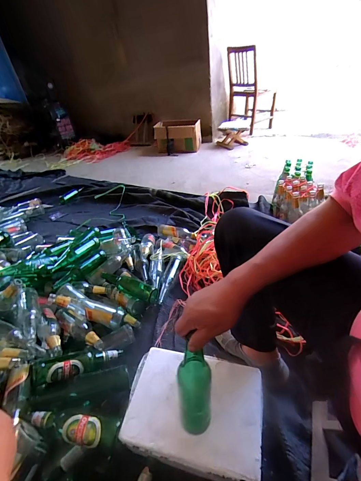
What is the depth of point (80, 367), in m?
0.710
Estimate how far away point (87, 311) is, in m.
0.848
